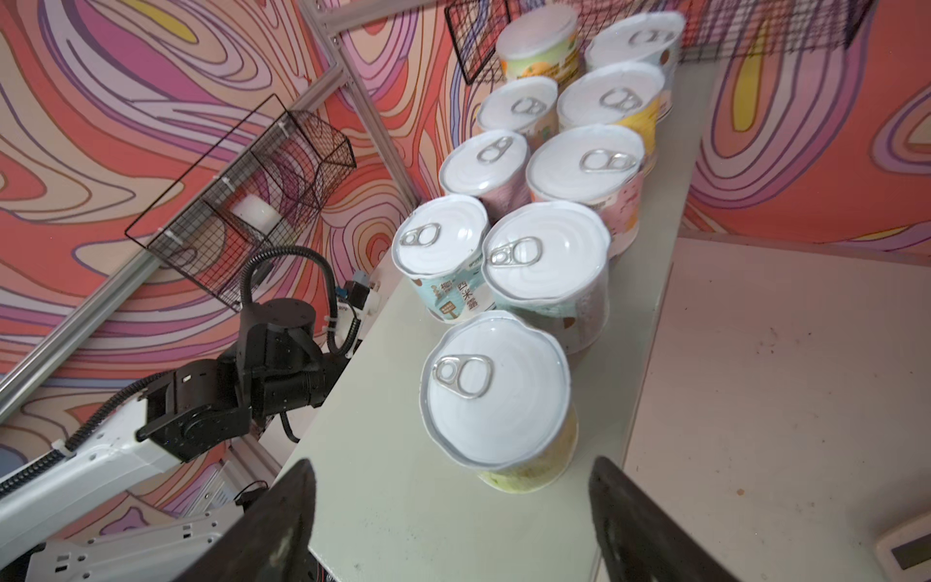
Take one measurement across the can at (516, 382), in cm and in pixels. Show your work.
Actual size ≈ 7.0 cm
Opposite edges: (461, 464), (549, 335)
Size in the image = √((549 - 461)² + (464 - 335)²) = 156 px
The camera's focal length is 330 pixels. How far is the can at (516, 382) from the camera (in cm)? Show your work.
Distance = focal length × actual size / size in the image = 330 × 7.0 / 156 = 14.8 cm
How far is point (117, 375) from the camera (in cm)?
56.4
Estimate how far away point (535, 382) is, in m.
0.153
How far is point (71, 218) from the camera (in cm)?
48.5
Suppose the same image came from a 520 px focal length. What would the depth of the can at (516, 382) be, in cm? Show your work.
Distance = focal length × actual size / size in the image = 520 × 7.0 / 156 = 23.3 cm
